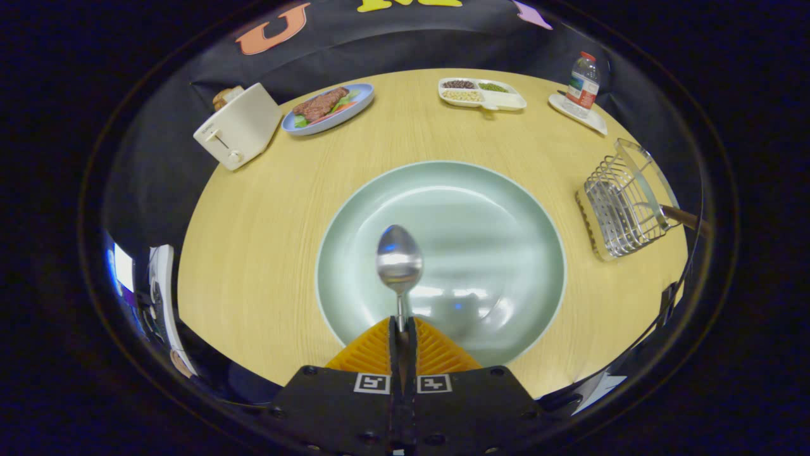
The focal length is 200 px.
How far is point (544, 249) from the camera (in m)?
0.143
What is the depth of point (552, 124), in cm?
23.4
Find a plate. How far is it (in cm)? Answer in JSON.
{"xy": [488, 292], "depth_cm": 14.6}
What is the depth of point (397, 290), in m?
0.152
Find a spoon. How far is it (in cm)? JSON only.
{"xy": [397, 252], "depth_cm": 15.9}
